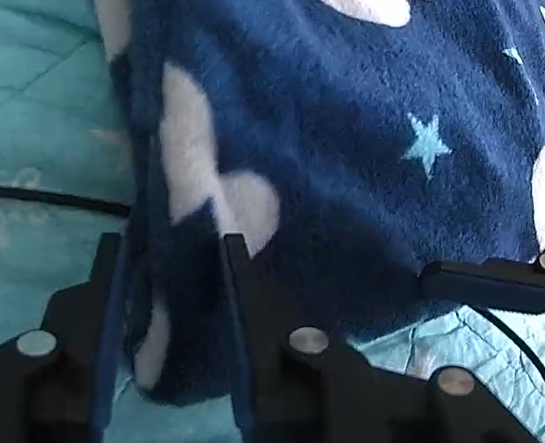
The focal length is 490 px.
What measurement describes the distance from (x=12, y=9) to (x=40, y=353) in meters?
0.140

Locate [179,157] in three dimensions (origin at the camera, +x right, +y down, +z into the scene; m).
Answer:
(-0.025, -0.017, 0.132)

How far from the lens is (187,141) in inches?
5.22

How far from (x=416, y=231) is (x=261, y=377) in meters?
0.117

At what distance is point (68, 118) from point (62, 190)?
1.03 inches

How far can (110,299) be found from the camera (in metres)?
0.092

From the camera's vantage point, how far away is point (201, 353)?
0.437 feet

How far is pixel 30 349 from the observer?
0.074 metres

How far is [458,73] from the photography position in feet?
0.694

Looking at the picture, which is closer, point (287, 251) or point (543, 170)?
point (287, 251)

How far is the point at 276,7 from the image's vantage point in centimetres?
15.2

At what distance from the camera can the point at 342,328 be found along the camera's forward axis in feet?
0.543

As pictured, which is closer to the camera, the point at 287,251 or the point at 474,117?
the point at 287,251

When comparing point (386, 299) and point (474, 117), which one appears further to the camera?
point (474, 117)

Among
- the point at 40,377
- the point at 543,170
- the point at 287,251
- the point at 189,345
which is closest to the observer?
the point at 40,377

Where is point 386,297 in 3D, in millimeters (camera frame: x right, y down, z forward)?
(41, 28, 172)

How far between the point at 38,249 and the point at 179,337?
5.3 cm

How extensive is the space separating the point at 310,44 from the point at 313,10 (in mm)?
21

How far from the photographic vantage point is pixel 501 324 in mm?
261

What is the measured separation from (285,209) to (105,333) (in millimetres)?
79

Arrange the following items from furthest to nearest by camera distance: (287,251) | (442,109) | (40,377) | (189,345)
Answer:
(442,109) > (287,251) > (189,345) > (40,377)

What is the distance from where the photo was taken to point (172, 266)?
0.129 m

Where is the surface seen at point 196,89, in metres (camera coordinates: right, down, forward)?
(-0.021, -0.037, 0.134)
